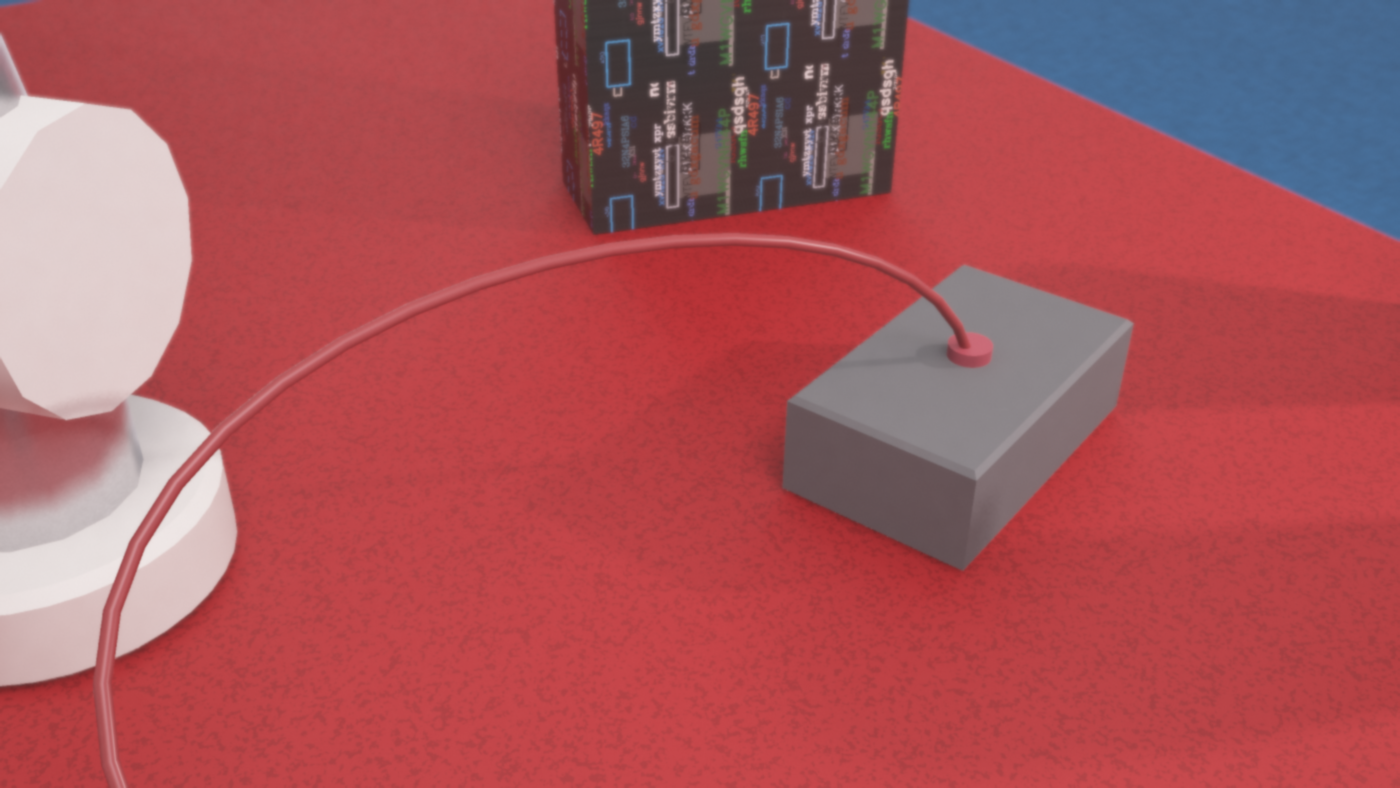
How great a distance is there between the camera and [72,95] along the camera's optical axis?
2.624 ft

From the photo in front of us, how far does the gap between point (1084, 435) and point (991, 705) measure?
0.471ft

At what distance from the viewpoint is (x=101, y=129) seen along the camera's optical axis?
1.231 ft

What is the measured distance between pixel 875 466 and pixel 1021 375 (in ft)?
0.22

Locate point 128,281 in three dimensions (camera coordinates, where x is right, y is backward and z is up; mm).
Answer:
(-163, -396, 32)

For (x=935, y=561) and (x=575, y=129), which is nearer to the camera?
(x=935, y=561)

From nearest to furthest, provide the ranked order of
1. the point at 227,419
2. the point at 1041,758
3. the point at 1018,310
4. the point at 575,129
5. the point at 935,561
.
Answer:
the point at 227,419 < the point at 1041,758 < the point at 935,561 < the point at 1018,310 < the point at 575,129

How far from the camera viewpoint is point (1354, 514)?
0.49 meters

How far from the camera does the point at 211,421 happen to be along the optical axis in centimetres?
53.1

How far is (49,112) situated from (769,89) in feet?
1.17

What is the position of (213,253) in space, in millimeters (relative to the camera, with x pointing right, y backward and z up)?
(-225, -643, 65)

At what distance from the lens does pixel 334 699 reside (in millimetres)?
413

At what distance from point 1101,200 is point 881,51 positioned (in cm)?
13.9

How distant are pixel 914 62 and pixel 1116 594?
0.48m

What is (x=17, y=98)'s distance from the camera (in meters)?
0.37

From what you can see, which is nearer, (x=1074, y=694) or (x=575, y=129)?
(x=1074, y=694)

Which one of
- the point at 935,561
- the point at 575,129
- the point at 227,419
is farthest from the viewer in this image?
the point at 575,129

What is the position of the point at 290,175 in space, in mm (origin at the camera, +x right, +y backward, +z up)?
(-210, -713, 112)

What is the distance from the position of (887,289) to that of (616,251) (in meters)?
0.26

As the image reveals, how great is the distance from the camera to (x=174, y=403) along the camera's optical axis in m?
0.54

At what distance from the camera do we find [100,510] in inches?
16.72

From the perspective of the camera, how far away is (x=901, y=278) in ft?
1.49
